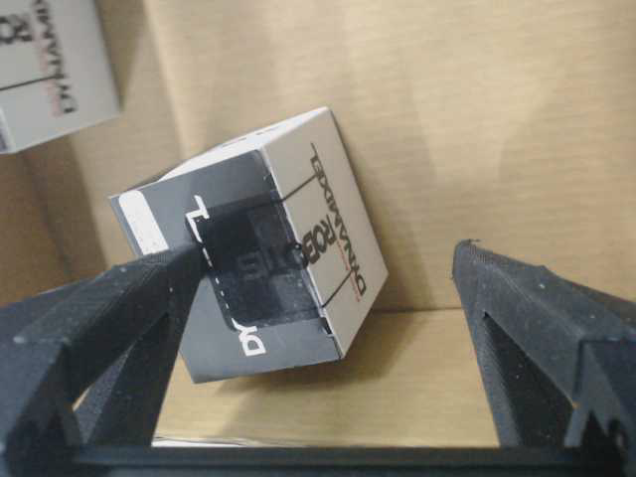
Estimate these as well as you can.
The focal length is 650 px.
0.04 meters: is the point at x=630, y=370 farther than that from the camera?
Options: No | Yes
Yes
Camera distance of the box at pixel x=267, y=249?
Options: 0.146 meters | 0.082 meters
0.146 meters
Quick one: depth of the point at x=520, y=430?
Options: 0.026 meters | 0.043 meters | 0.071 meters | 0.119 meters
0.119 meters
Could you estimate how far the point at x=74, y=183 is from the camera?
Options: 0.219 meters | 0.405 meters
0.219 meters
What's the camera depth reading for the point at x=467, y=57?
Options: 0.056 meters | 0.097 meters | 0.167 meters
0.167 meters
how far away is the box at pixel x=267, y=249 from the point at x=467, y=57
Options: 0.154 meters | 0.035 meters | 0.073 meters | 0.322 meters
0.073 meters
